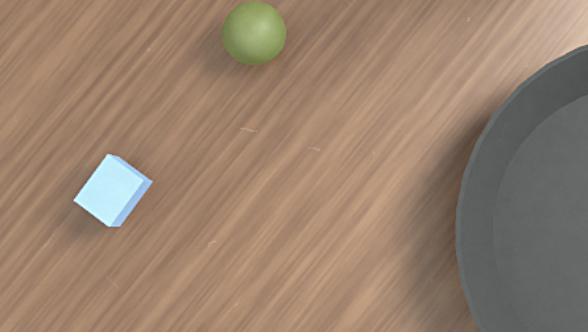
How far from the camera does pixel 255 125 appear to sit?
2.185 feet

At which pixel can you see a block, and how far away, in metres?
[112, 191], 0.641 metres

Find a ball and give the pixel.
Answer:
(253, 33)

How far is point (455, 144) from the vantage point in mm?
658

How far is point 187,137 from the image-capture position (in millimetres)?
668

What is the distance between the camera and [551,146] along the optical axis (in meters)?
0.650

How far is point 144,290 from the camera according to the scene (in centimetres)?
66.6
